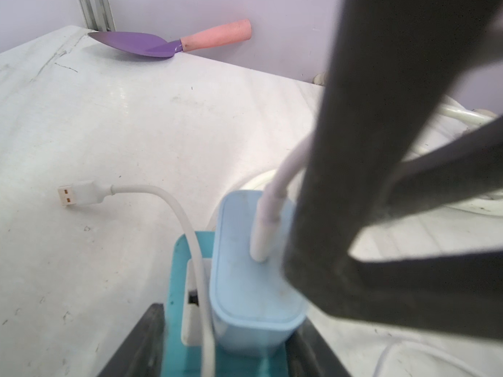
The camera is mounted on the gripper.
[request] If I want the fingers aimed exactly at the purple trowel near (142, 44), how do I shift them without going forward?
[reply] Left: 11.2 centimeters, then up: 9.3 centimeters
[request] Let me know the depth of the purple trowel near (142, 44).
[reply] 31.7 centimeters
